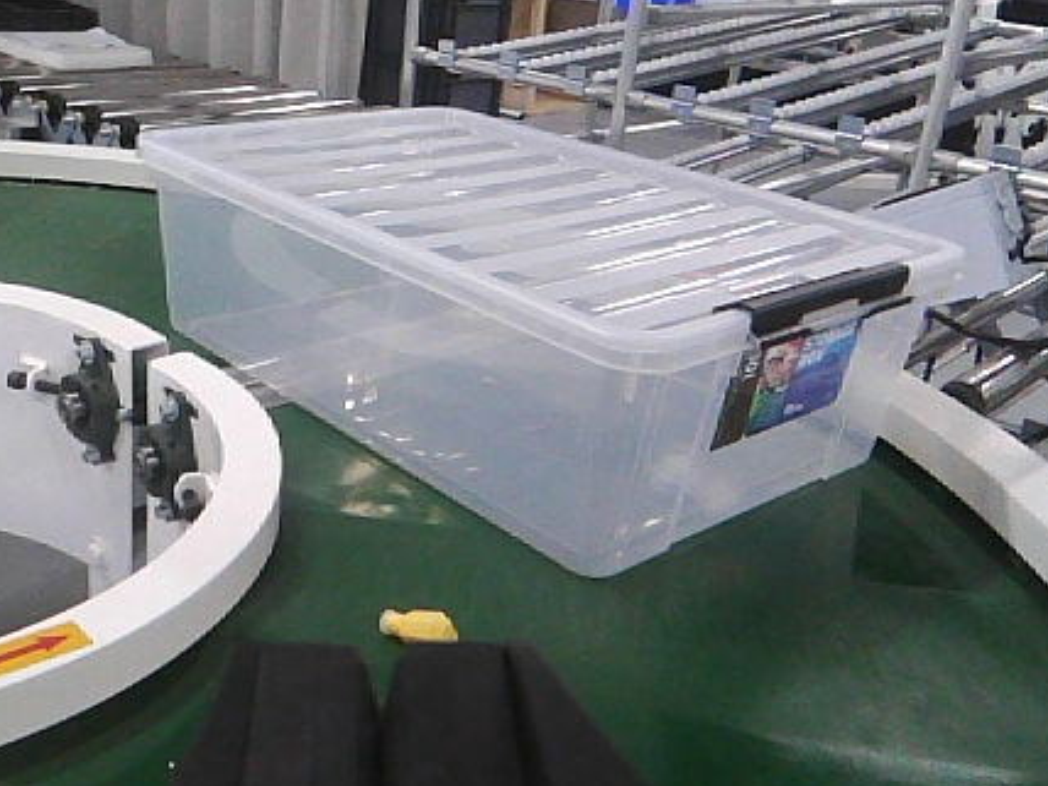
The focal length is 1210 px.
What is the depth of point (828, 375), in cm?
81.5
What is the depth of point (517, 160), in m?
1.059
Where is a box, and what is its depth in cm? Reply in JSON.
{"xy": [606, 344], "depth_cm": 66.1}
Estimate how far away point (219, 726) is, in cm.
10.5
